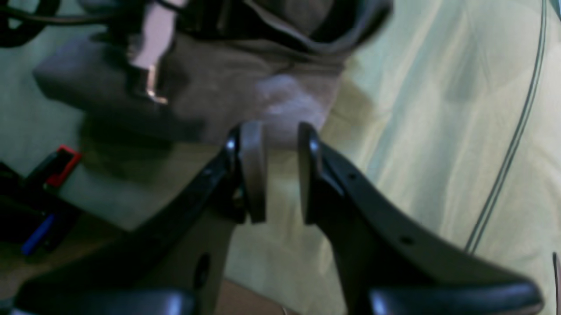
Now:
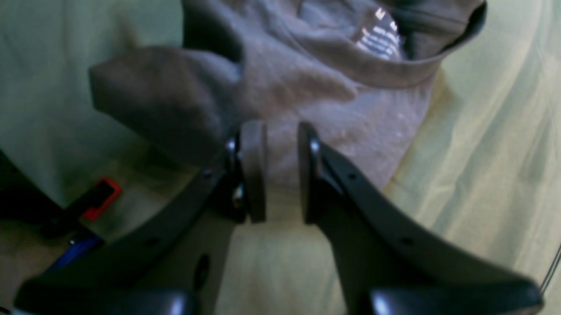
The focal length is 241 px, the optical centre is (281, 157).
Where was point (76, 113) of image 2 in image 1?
[24, 90]
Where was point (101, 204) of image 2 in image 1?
[63, 171]
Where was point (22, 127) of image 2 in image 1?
out of view
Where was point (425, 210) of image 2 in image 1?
[367, 136]
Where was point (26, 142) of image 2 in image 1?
out of view
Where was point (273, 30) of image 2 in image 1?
out of view
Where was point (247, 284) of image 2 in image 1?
hidden
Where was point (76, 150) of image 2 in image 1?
[29, 124]
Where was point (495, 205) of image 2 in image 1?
[428, 125]
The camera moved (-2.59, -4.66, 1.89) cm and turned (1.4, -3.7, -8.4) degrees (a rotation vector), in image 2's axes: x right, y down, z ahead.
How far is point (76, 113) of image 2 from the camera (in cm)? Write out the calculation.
Match in image 1: (24, 90)
Lens distortion: small
Corrected for the turn = (24, 90) rotated by (-1.4, 3.7, 8.4) degrees = (68, 67)
Parallax in y = 67 - 113 = -46 px
Pixels from centre = 67 - 157 = -90 px
Depth = (focal length * move down - pixels from centre * move ahead) / parallax = (241 * (-4.66) - (-90) * 1.89) / (-46) = (-1123.06 - (-170.1)) / (-46) = -952.96 / (-46) = 20.7 cm
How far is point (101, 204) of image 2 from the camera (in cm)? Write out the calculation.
Match in image 1: (63, 171)
Lens distortion: small
Corrected for the turn = (63, 171) rotated by (-1.4, 3.7, 8.4) degrees = (90, 147)
Parallax in y = 147 - 204 = -57 px
Pixels from centre = 147 - 157 = -10 px
Depth = (focal length * move down - pixels from centre * move ahead) / parallax = (241 * (-4.66) - (-10) * 1.89) / (-57) = (-1123.06 - (-18.9)) / (-57) = -1104.16 / (-57) = 19.4 cm
